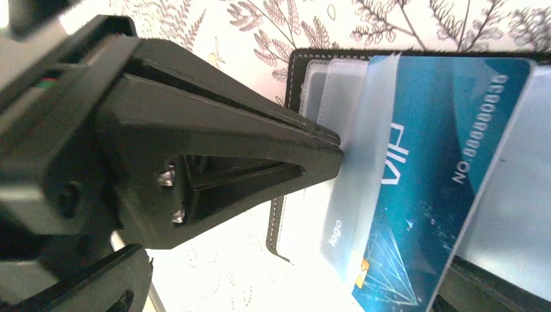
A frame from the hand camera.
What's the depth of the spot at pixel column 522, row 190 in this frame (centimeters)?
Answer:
Approximately 8.7 centimeters.
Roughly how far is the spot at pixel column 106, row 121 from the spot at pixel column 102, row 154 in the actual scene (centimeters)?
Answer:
It's about 1.0 centimeters.
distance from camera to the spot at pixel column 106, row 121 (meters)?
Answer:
I'd say 0.069 meters.
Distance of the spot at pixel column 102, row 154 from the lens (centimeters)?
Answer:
It's 7.3 centimeters away.
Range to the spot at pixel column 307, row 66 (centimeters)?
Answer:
I'd estimate 12.9 centimeters.
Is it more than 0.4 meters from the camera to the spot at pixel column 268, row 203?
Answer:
no
